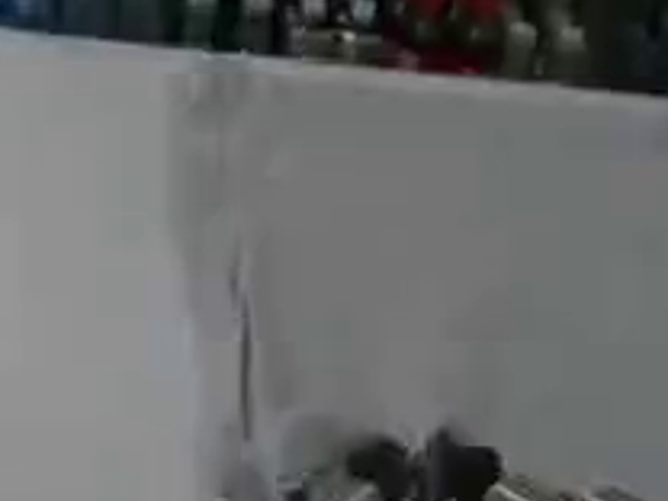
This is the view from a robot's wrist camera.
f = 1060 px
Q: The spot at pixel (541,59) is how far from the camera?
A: 144.8 cm
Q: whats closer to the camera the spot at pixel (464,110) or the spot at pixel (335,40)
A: The spot at pixel (464,110)
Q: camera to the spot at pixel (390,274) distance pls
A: 43.7 cm
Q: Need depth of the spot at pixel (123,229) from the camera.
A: 43.8 cm
